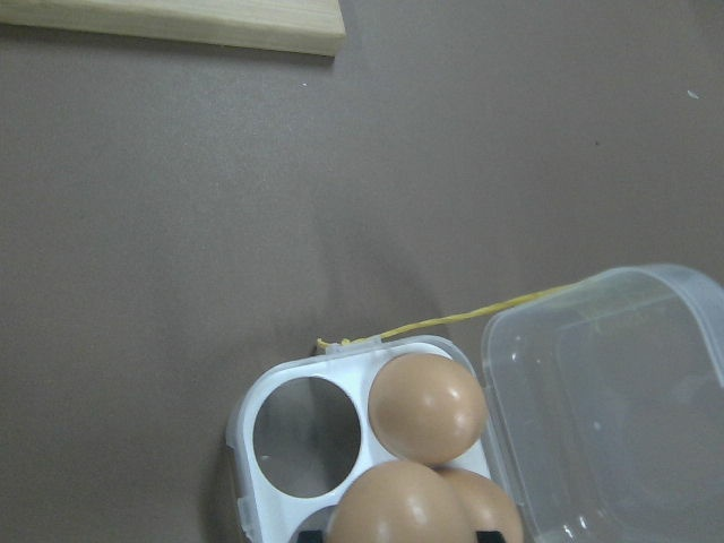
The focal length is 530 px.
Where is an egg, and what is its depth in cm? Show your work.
Location: (428, 410)
Endpoints: (370, 393), (483, 423)
Apparent span = sqrt((483 - 370)^2 + (423 - 393)^2) = 117 px
True span ≈ 4.3 cm
Depth = focal length * true span / apparent span = 530 * 4.3 / 117 = 19.5 cm
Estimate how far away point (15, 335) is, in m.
0.190
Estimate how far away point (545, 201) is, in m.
0.326
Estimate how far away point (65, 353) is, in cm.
19.5
